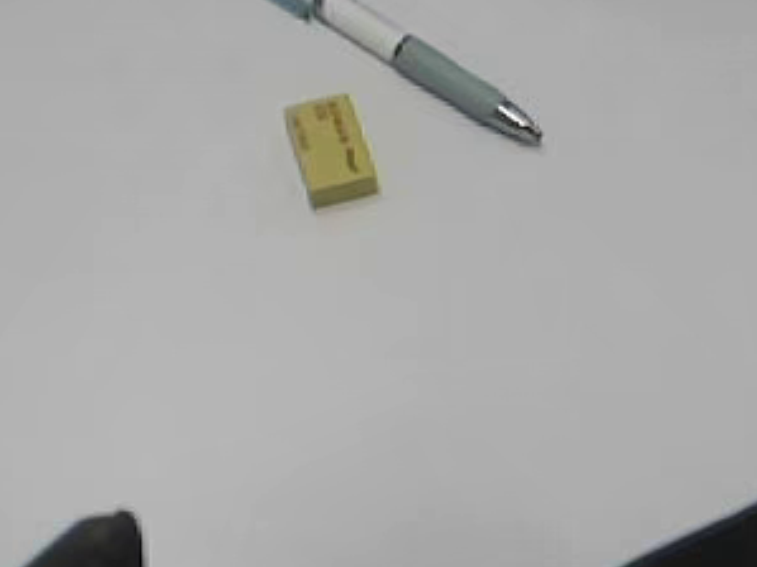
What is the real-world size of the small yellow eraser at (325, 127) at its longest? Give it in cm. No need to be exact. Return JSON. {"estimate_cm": 3}
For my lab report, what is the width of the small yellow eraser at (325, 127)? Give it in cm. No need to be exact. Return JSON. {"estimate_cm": 2}
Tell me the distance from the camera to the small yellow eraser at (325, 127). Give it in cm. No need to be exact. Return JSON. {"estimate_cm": 38}
